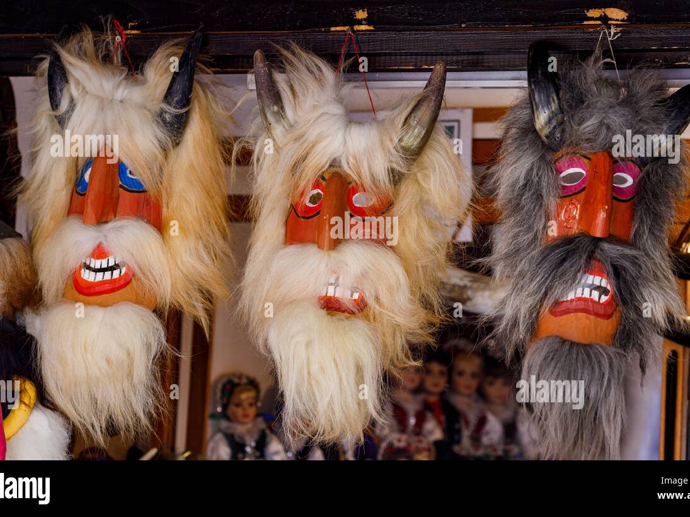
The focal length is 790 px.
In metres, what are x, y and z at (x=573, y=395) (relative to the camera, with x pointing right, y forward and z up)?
(0.45, 1.55, -0.27)

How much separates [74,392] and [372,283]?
2.32 feet

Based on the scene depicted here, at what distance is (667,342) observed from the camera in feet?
8.00

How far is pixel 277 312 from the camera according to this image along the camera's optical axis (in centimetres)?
171

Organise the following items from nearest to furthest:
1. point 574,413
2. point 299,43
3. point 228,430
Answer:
1. point 574,413
2. point 299,43
3. point 228,430

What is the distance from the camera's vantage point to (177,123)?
1.80 metres

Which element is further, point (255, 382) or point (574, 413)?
point (255, 382)

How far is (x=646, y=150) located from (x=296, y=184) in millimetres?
767

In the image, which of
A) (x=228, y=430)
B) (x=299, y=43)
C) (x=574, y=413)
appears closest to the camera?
(x=574, y=413)

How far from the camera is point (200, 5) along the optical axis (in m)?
1.93

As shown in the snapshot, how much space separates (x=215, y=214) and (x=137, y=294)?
0.26 meters

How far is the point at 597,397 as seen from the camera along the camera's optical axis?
1543 millimetres

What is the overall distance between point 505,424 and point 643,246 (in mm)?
2036

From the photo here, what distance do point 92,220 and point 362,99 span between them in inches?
34.3

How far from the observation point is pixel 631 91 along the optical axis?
5.64 ft

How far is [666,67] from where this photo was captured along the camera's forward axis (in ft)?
5.93

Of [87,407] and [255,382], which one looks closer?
[87,407]

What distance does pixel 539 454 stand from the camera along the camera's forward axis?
1.64m

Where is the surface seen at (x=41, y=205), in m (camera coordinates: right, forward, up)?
(-0.72, 1.88, 0.13)

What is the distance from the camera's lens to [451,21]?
6.02 ft

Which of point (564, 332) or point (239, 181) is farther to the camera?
point (239, 181)

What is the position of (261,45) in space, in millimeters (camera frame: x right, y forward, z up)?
(-201, 1907, 514)

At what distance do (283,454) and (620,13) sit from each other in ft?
7.61
